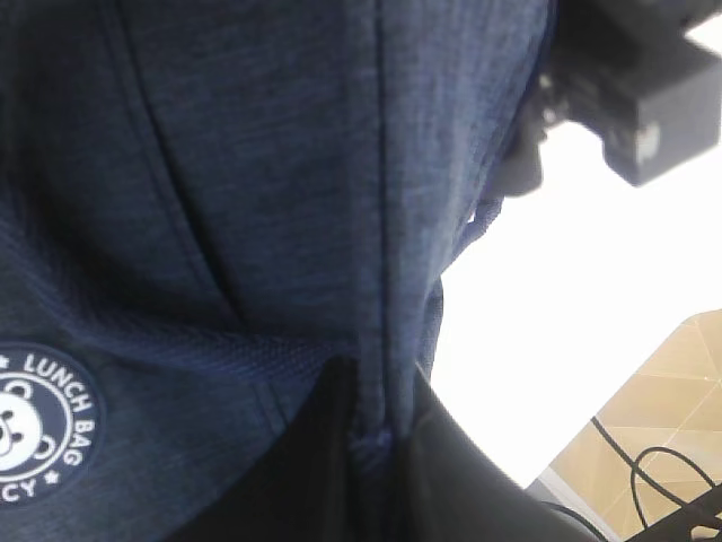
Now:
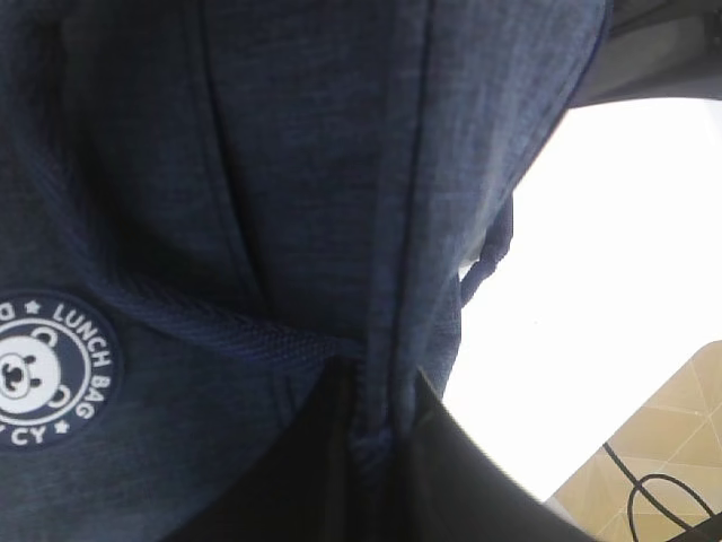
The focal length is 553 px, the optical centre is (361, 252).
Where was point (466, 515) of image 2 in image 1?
on the gripper
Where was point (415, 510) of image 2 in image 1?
on the gripper
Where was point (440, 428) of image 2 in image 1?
on the gripper
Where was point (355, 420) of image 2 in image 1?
on the gripper
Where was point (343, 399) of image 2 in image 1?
on the gripper
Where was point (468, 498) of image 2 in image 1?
on the gripper
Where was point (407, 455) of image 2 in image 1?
on the gripper
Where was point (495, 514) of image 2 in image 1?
on the gripper
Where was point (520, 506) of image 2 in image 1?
on the gripper
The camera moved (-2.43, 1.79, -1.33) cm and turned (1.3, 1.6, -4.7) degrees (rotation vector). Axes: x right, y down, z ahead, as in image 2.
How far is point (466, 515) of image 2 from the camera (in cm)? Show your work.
In image 1: it moves with the camera, so can't triangulate
Depth ≈ 6.5 cm
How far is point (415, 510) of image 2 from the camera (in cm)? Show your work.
In image 1: it moves with the camera, so can't triangulate
Depth ≈ 6.8 cm
